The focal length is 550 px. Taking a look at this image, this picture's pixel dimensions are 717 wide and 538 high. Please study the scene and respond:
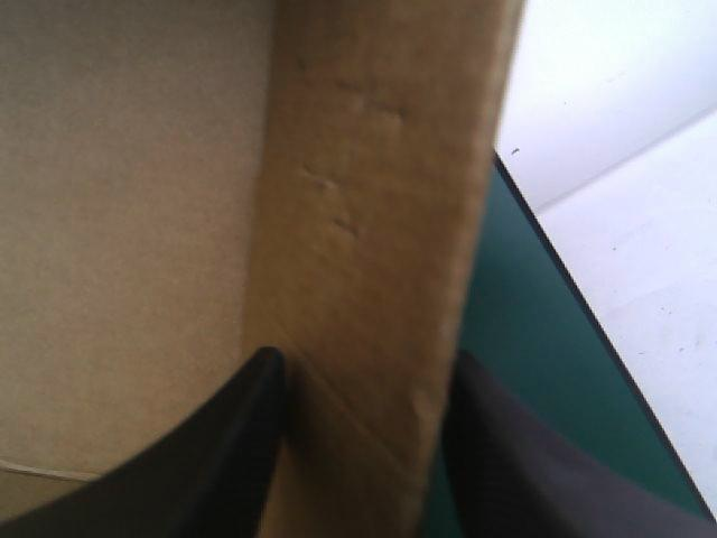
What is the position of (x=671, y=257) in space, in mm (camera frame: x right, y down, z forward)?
(120, 5, 212)

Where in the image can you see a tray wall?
(381, 201)

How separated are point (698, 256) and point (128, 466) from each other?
8.31 inches

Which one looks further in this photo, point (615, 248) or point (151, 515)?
point (615, 248)

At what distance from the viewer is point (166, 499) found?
6.6 centimetres

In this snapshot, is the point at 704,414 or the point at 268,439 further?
the point at 704,414

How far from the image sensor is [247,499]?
0.090m

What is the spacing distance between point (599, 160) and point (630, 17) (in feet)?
0.163

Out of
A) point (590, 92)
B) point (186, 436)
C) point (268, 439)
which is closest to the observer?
point (186, 436)

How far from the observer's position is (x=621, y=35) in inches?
7.72

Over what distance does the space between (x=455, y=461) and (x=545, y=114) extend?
0.138 meters

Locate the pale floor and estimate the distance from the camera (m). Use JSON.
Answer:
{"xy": [627, 169], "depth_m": 0.206}

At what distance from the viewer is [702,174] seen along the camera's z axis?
0.671 ft

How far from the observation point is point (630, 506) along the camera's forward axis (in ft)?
0.219

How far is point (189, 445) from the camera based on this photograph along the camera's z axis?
0.080m

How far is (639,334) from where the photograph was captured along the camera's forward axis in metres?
0.217

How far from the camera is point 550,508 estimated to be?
66 millimetres

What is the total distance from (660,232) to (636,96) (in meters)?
0.052

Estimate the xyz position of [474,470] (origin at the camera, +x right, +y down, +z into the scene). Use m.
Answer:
(0.020, 0.039, 0.095)
